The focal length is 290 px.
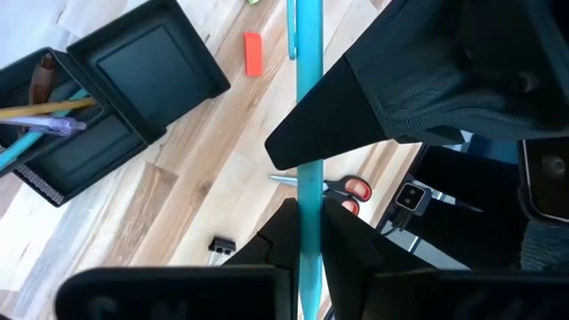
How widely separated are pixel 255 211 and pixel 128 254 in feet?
0.547

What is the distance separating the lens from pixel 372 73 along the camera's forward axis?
0.082 metres

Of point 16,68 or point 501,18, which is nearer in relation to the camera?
point 501,18

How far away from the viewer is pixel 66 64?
0.204 m

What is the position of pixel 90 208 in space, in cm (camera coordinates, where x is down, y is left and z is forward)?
(5.0, 21.6, 31.4)

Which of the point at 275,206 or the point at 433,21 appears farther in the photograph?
the point at 275,206

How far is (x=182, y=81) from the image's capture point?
32.3cm

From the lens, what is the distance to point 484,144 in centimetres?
125.8

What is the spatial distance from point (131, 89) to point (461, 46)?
0.313m

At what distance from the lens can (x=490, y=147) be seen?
1237 mm

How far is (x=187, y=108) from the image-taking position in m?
0.330

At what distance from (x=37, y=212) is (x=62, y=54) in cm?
18.1

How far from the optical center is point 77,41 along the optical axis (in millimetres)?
274

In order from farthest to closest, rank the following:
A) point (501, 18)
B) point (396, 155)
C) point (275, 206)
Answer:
point (396, 155) > point (275, 206) > point (501, 18)

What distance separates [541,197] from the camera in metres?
0.123

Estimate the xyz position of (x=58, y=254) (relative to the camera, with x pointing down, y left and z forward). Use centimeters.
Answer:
(10.0, 24.9, 31.1)

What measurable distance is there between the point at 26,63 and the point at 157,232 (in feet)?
0.725

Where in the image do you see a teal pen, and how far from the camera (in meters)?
(309, 200), 0.097 meters
